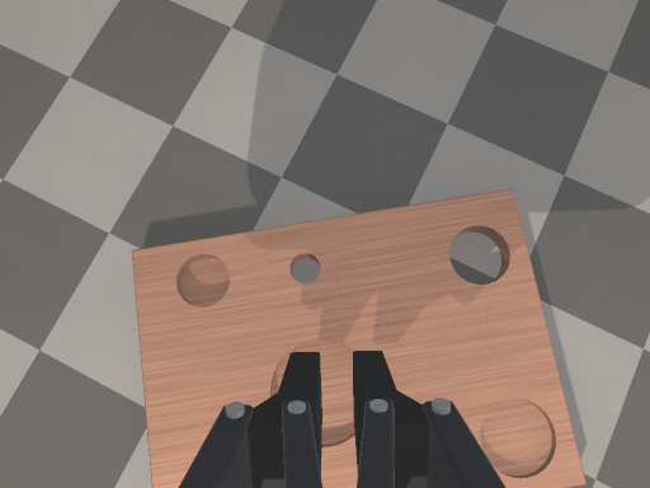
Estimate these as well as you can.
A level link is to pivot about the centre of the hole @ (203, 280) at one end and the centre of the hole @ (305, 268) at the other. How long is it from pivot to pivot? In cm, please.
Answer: 3.8
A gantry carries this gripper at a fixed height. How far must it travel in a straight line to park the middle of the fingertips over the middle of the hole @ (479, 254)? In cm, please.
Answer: 6.9
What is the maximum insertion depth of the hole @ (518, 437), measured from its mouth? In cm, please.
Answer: 0.3
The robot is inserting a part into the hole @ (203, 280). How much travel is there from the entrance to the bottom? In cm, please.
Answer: 0.7
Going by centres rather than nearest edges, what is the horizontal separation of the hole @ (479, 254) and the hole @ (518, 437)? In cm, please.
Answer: 6.4
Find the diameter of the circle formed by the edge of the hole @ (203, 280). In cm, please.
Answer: 2.0
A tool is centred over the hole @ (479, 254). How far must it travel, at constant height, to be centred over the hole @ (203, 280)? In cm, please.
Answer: 10.2
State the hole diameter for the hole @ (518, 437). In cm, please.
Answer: 2.6
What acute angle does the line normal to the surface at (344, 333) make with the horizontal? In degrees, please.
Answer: 90
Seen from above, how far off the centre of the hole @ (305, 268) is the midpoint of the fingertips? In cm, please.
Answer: 4.1
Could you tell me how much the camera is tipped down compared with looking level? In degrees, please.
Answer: 78
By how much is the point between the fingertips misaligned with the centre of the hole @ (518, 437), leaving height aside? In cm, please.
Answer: 6.4
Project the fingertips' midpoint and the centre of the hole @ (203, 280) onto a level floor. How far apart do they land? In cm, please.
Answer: 6.0
